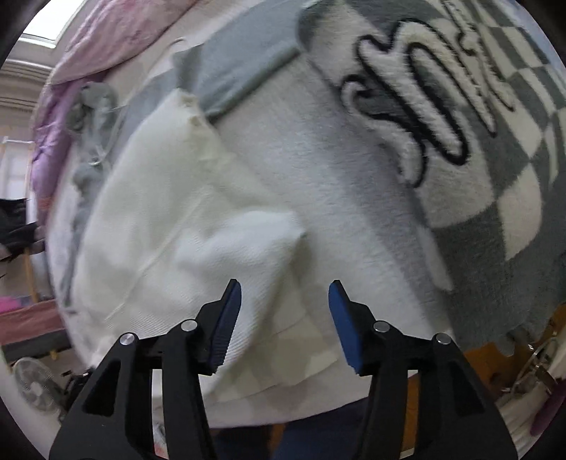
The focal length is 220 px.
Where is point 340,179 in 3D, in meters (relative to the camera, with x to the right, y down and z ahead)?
(0.046, -0.041, 0.165)

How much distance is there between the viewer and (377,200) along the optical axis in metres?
0.16

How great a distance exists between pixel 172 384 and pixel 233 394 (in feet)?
0.77

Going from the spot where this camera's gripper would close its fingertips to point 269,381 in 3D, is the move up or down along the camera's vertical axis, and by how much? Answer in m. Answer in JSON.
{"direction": "down", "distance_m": 0.129}

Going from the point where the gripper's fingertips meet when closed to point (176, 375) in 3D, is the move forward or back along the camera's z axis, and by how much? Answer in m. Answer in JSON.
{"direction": "back", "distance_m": 0.078}

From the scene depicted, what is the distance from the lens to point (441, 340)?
6.2cm

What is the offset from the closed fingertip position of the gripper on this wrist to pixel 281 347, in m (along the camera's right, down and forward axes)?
(-0.002, 0.076, 0.061)

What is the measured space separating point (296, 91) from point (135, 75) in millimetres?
389

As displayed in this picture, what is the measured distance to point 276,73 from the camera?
0.576ft

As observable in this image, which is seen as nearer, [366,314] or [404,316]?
[366,314]

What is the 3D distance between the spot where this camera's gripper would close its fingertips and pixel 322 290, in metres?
0.06

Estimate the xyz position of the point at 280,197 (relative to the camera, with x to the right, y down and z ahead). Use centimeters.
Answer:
(-0.1, -2.8, 18.3)

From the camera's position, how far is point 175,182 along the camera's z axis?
0.20 meters

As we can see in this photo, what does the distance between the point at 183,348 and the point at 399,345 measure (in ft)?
0.25

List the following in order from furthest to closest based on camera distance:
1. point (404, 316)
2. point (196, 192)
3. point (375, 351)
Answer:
point (196, 192) > point (404, 316) > point (375, 351)

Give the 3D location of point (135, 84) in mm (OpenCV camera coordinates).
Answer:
(-286, -287, 280)

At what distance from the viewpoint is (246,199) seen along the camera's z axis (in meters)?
0.19

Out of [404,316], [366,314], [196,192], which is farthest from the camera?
[196,192]

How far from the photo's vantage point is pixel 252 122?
0.620ft

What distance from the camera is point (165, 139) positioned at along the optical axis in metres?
0.19

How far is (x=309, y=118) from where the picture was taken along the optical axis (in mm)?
170

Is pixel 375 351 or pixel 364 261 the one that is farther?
pixel 364 261

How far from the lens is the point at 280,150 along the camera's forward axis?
18.0 cm

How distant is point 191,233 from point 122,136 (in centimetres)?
26.6

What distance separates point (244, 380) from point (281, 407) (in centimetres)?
6.1

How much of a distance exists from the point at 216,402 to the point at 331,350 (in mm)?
202

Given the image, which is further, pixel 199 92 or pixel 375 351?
pixel 199 92
